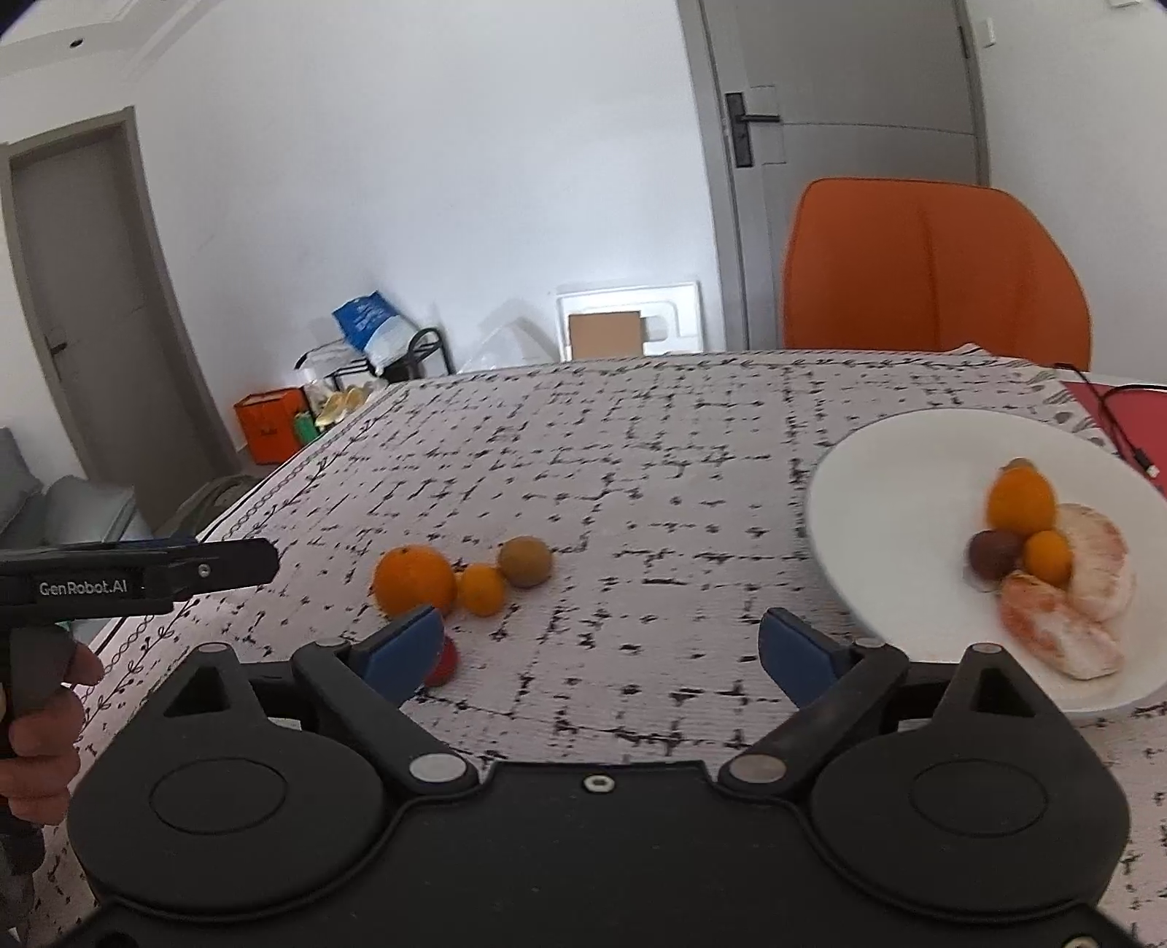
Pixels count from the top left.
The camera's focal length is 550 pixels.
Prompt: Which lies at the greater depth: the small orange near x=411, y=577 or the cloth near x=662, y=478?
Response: The cloth is more distant.

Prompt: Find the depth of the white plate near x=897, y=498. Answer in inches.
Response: It's about 9.6 in away.

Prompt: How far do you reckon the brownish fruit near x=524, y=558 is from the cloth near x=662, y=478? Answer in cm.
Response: About 10.1 cm, straight-line.

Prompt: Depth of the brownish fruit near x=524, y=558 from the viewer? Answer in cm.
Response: Depth: 25.7 cm.

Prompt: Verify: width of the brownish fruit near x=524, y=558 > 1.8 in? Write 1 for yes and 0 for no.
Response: 0

